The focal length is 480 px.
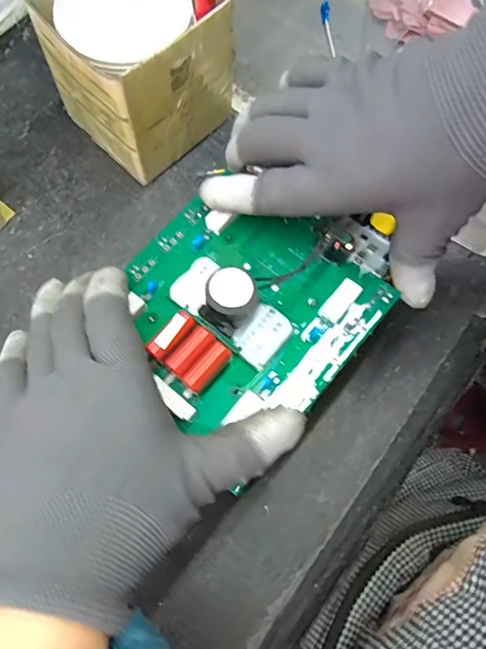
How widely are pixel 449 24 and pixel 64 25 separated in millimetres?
355

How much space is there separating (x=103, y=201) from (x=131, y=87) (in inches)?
4.33

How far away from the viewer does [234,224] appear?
0.895ft

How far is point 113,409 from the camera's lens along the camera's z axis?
204 mm

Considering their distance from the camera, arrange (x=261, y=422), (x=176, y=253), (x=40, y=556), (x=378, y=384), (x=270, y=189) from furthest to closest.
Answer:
(x=378, y=384), (x=176, y=253), (x=270, y=189), (x=261, y=422), (x=40, y=556)

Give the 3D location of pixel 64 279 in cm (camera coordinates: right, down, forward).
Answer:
(-13.9, -3.5, 36.8)

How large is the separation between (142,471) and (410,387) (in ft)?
0.733

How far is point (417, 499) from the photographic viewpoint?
0.446 meters

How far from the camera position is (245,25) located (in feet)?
1.535

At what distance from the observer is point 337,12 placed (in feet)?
1.566

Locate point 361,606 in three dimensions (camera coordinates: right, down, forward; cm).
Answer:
(8.8, 20.8, 35.5)

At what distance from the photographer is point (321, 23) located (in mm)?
475

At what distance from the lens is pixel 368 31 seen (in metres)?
0.481

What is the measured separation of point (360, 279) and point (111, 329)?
0.135 meters

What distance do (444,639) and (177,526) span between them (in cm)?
13.3

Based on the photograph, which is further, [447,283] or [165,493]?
[447,283]

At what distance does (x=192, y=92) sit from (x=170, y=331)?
0.219 meters

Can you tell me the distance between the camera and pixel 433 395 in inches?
13.63

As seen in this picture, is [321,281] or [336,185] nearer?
[336,185]

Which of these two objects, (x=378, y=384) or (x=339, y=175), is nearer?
(x=339, y=175)

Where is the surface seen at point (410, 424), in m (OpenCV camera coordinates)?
(0.118, 0.070, 0.340)

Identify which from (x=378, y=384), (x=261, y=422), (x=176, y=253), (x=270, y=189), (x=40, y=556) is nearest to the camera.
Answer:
(x=40, y=556)

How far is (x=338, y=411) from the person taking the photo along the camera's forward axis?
33.9cm
